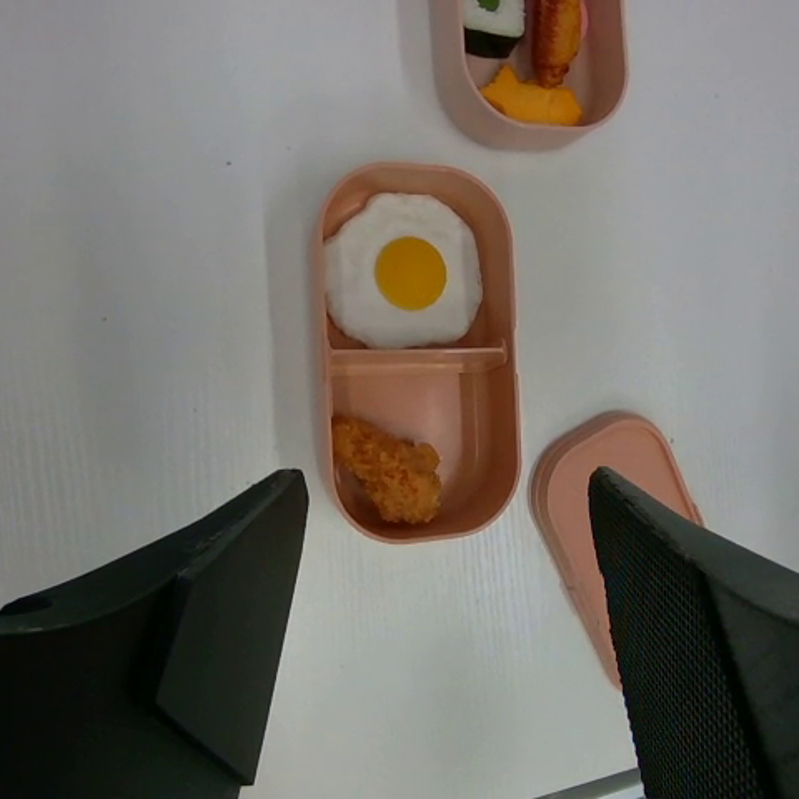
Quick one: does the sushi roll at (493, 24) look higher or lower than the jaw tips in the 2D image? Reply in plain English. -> In the 2D image, the sushi roll at (493, 24) appears higher than the jaw tips.
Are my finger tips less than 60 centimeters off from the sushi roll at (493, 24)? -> yes
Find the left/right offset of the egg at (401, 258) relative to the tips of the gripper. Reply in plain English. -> Should be 2.2 centimeters to the left.
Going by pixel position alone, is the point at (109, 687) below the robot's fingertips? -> Yes.
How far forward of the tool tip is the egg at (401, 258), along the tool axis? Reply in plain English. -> Close to 20.1 centimeters.
